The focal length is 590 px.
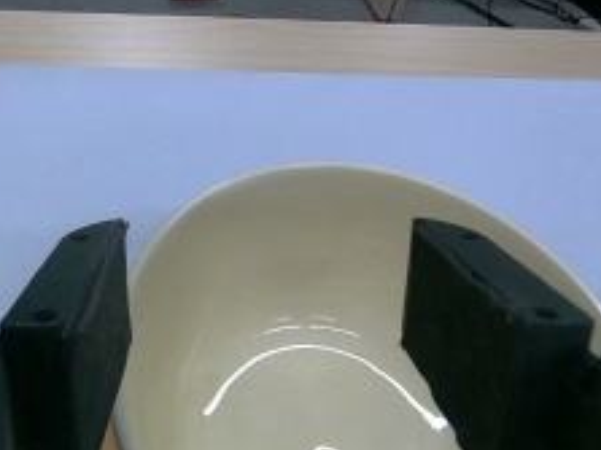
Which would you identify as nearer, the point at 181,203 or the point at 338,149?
the point at 181,203

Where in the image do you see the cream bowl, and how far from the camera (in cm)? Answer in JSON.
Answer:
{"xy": [327, 370], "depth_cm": 18.5}

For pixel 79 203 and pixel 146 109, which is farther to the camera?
pixel 146 109

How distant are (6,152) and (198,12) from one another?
4.953ft

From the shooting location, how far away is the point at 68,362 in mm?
67

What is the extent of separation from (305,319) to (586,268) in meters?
0.144

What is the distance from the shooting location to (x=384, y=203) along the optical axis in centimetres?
17.4

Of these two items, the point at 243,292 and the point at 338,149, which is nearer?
the point at 243,292

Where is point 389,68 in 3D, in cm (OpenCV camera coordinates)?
(5.5, -9.9, 38.0)

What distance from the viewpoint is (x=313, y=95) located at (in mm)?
306

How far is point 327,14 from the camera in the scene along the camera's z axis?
176.8 centimetres

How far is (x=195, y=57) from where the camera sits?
0.345 m

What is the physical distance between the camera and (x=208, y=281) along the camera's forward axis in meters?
0.158

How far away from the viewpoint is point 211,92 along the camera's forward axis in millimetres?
290

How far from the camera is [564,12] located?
2007mm

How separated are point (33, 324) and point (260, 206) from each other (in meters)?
0.100

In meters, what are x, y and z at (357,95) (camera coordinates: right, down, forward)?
(0.029, -0.068, 0.315)

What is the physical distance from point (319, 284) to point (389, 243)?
0.025 m
